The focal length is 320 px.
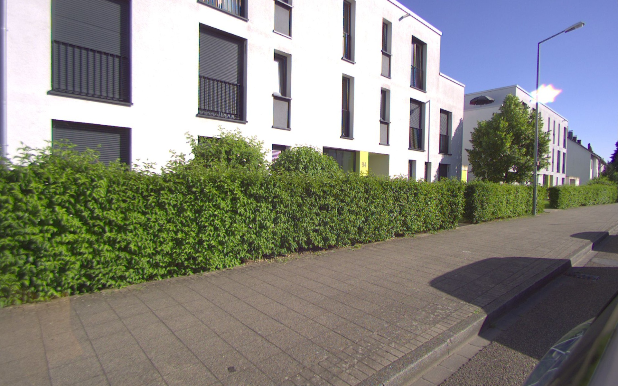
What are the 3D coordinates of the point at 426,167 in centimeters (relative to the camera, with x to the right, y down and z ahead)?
(609, -106, 1604)

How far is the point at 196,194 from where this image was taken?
4738 mm

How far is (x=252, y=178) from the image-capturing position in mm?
5245

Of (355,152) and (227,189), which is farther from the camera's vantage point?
(355,152)

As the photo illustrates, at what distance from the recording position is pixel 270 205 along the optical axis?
5549mm

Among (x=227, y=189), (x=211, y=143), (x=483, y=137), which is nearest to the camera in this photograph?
(x=227, y=189)

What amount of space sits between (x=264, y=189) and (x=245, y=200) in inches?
16.2

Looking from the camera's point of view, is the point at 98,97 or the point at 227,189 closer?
the point at 227,189

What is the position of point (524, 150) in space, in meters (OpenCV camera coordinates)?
(11.29, -1.94, 16.46)

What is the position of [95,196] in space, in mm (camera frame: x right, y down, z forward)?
(-2522, 83, 3847)

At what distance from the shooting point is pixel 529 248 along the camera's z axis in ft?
23.6

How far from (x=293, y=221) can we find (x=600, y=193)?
30.8 meters

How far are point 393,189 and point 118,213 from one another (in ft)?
19.5

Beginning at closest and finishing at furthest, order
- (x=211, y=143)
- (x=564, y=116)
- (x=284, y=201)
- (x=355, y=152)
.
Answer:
(x=284, y=201), (x=211, y=143), (x=355, y=152), (x=564, y=116)

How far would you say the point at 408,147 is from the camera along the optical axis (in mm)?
14973

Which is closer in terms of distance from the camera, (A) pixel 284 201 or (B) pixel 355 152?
(A) pixel 284 201

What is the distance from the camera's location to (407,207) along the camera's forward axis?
27.1 feet

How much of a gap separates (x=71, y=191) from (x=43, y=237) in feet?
1.81

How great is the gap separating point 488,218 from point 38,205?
1431cm

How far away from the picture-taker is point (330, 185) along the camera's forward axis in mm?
6514

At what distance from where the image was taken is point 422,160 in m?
15.8

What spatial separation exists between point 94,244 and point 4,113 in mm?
4048

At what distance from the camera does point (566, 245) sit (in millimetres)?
7670
